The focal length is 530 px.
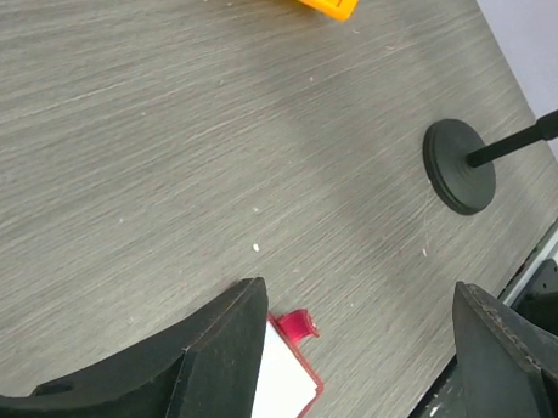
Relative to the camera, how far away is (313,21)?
1.649 feet

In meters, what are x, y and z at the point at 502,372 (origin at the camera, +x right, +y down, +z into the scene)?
(0.040, 0.029, 0.088)

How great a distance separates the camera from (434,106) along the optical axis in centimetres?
57.7

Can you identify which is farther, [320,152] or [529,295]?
[529,295]

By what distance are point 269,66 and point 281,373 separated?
0.252m

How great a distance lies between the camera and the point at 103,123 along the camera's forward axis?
0.362 m

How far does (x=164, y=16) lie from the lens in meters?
0.413

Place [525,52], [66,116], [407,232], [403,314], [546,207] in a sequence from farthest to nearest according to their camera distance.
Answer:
1. [525,52]
2. [546,207]
3. [407,232]
4. [403,314]
5. [66,116]

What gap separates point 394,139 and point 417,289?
15.3 centimetres

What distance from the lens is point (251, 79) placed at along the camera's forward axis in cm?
44.1

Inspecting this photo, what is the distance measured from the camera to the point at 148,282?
347 mm

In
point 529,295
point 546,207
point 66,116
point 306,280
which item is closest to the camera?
point 66,116

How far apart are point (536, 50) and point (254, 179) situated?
0.531 metres

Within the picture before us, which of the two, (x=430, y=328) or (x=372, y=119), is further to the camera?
(x=372, y=119)

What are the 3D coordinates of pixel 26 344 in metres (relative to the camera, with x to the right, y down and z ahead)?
(-0.132, 0.073, 0.302)

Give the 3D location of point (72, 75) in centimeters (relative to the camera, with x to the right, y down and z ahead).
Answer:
(-12.9, -8.4, 36.1)

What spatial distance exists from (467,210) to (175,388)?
1.660 ft

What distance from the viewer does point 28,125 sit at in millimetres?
338

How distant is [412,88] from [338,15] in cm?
12.9

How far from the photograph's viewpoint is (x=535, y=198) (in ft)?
2.122

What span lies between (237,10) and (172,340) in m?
0.403

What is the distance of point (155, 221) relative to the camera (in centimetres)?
36.0

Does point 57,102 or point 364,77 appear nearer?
point 57,102
